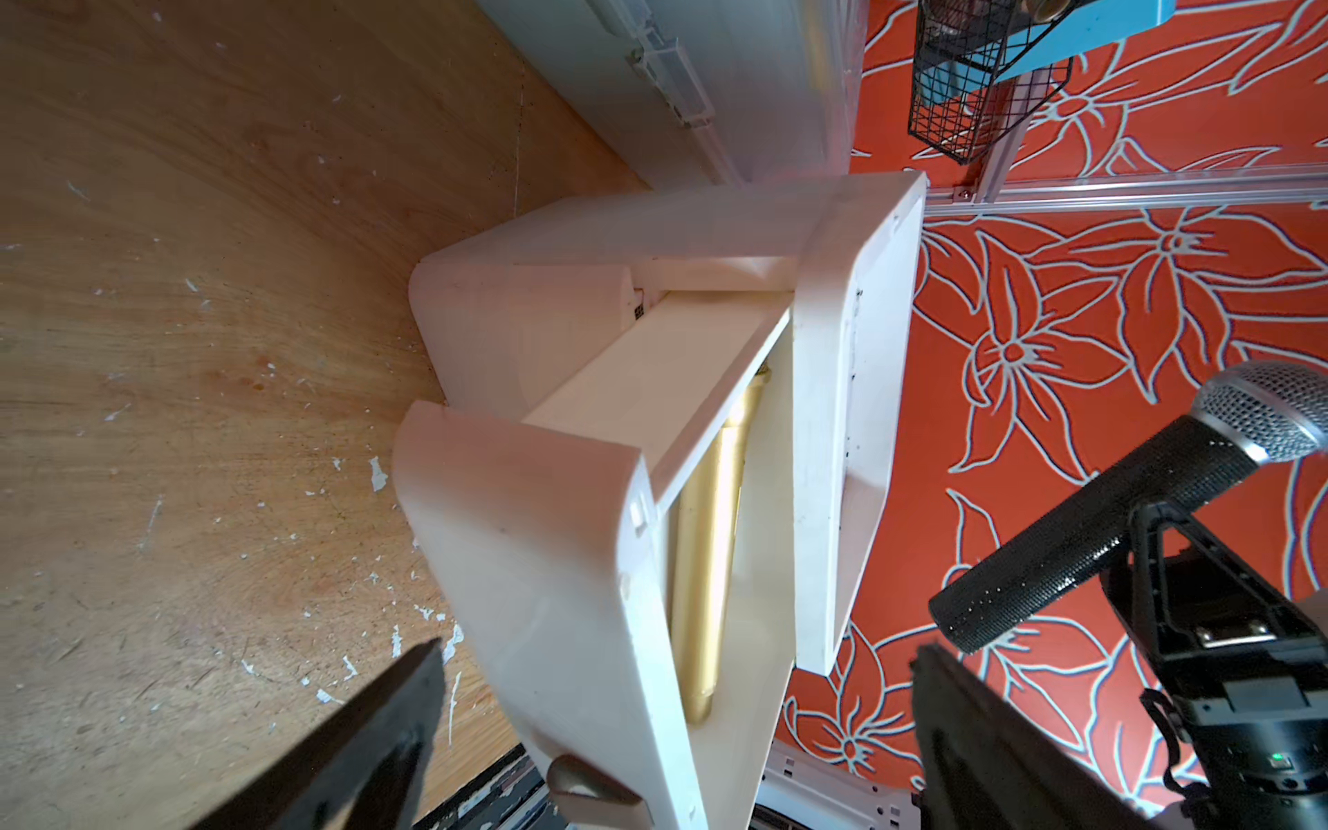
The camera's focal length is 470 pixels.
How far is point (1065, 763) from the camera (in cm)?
6.5
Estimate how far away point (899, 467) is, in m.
0.787
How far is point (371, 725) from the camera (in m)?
0.073
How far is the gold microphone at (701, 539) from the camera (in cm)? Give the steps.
Actual span ≈ 3.2 cm
Edges: (676, 535), (733, 545)
Span in pixels = √((733 - 676)² + (545 - 535)²) = 58 px
Depth = focal length × actual span / span in pixels = 470 × 3.2 / 58 = 25.9 cm
